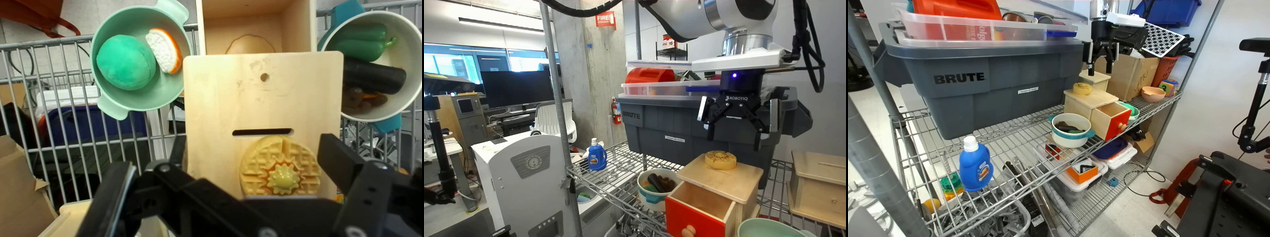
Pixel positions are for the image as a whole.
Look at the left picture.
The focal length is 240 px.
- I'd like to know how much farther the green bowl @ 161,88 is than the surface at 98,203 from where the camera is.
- Around 8.7 inches deeper.
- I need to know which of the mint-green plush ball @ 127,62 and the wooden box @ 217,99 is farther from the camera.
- The mint-green plush ball sits farther back.
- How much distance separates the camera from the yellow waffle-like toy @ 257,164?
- 8.5 inches or so.
